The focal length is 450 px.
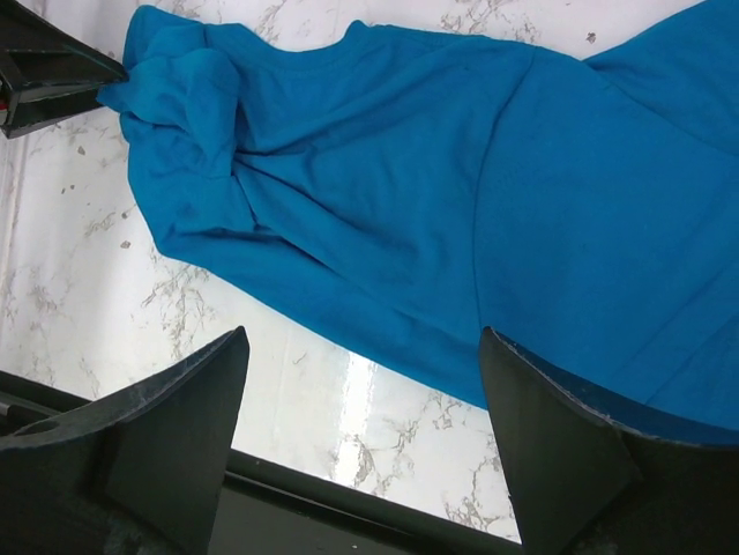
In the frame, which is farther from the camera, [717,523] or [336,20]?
[336,20]

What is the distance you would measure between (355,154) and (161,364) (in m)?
0.230

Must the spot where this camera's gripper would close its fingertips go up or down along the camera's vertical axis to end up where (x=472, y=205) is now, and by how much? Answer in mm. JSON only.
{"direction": "up", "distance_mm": 66}

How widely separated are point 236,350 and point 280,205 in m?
0.187

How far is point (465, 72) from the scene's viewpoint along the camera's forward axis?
285 millimetres

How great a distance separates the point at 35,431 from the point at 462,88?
282 millimetres

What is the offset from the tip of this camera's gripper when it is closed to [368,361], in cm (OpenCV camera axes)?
(0.3, 3.5, 15.9)

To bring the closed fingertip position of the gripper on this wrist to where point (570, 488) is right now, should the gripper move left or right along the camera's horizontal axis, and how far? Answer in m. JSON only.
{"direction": "right", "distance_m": 0.040}

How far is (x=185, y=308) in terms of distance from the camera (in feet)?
1.182

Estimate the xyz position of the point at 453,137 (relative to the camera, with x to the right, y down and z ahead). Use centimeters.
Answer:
(5.4, -8.9, 28.5)

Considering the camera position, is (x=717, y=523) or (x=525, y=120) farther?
(x=525, y=120)

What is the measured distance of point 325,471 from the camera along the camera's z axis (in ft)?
1.032

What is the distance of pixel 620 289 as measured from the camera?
0.253 m

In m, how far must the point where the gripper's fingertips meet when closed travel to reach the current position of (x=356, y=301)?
0.154

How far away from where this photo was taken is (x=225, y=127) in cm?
30.3

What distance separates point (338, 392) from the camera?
0.314m

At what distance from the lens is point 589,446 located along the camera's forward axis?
7.6 cm

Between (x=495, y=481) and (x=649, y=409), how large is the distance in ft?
0.718

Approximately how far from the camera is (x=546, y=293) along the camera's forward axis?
26.4 centimetres

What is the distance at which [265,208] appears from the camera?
0.305 metres

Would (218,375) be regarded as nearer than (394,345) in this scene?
Yes

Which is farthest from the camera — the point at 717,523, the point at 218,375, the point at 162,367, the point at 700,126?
the point at 162,367

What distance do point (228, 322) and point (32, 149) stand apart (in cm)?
27.6

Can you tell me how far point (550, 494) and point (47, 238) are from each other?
47.3cm

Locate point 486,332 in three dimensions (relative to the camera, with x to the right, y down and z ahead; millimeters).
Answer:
(38, 17, 144)

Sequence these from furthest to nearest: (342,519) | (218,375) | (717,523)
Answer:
(342,519) > (218,375) > (717,523)

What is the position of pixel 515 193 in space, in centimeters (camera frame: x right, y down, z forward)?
(8.9, -5.1, 27.1)
